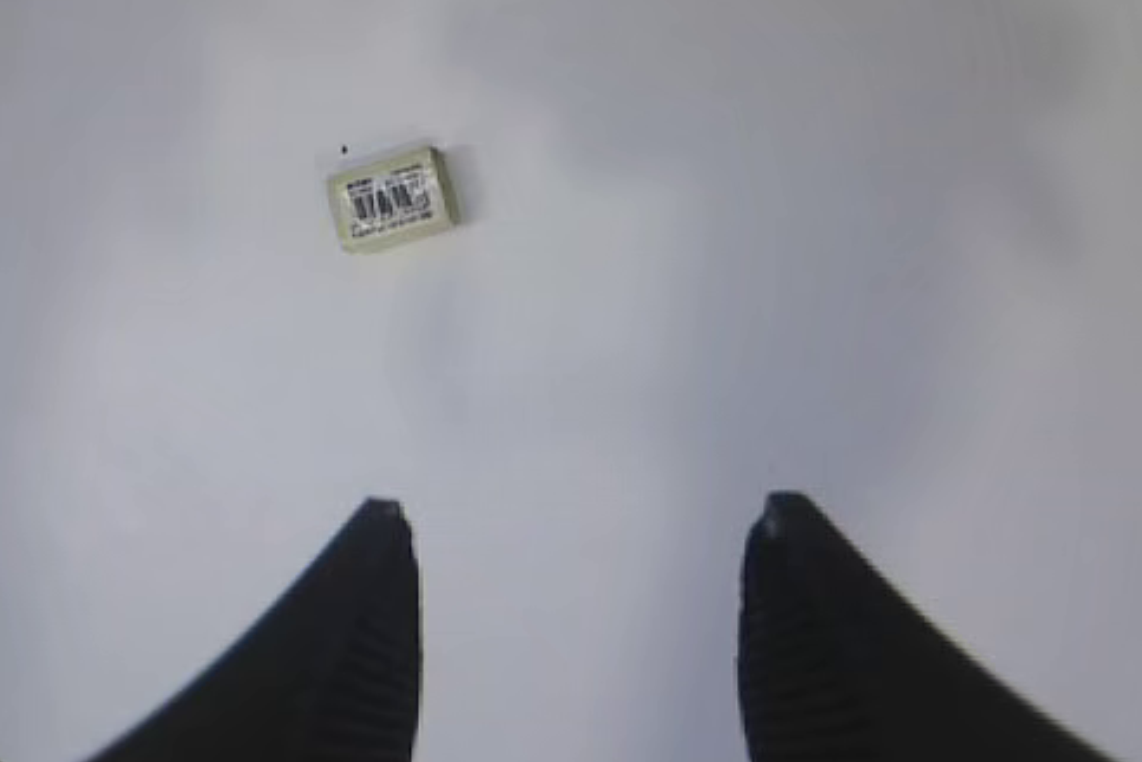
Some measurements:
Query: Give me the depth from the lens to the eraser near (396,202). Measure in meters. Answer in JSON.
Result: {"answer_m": 0.32}
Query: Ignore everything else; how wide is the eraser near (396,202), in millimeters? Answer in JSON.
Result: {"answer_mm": 34}
